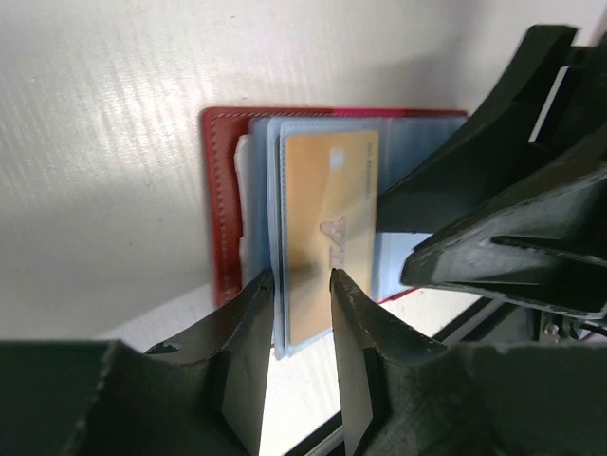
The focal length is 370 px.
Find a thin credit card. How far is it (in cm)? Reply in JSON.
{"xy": [329, 168], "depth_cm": 14.9}
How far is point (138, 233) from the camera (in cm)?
12.4
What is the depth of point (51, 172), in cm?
10.6
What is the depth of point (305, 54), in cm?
14.6
